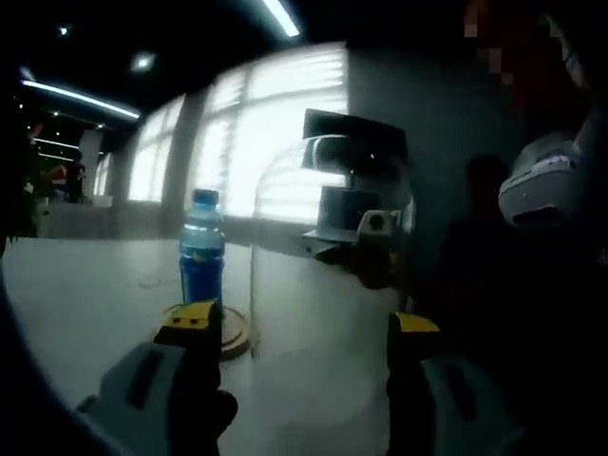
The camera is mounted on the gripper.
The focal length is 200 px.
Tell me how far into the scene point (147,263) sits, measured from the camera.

around 51cm

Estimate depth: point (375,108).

around 130cm

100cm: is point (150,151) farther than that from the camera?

yes

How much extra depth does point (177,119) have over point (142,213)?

around 60cm

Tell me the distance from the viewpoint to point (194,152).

around 200cm

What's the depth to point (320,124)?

around 99cm

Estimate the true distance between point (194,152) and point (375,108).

around 199cm

